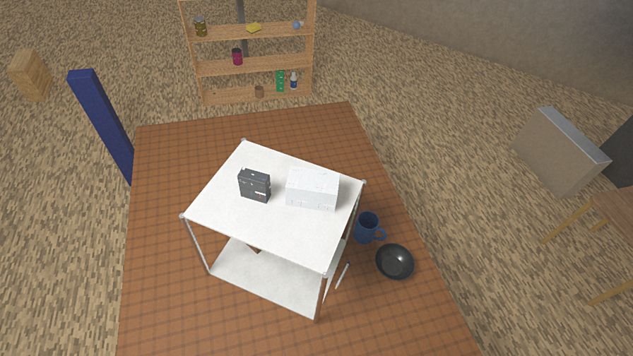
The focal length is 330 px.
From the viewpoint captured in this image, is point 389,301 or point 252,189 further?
point 389,301

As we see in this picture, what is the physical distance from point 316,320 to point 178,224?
544 mm

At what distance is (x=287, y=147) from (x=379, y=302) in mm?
685

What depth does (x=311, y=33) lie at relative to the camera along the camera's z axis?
2387 mm

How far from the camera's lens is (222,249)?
3.406 feet

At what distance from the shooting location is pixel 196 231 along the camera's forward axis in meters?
1.080

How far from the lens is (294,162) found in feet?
2.870

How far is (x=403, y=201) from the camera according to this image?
2.157 m

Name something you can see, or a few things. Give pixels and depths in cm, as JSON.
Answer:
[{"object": "mug", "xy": [367, 222], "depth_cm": 110.7}, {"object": "box", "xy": [311, 188], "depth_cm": 73.1}, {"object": "bowl", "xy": [394, 261], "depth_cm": 105.4}]

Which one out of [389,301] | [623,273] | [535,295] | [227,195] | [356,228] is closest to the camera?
[227,195]

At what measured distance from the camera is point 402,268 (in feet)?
3.413

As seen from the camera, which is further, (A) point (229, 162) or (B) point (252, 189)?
(A) point (229, 162)

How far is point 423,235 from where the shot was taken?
2004mm

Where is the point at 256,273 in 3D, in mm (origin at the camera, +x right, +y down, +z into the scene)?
(-179, 286, 997)

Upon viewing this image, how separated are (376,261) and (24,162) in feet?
7.871

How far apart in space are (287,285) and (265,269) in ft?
0.277

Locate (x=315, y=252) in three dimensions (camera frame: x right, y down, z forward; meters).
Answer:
(-0.002, 0.160, 0.713)

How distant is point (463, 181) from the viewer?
2.301m
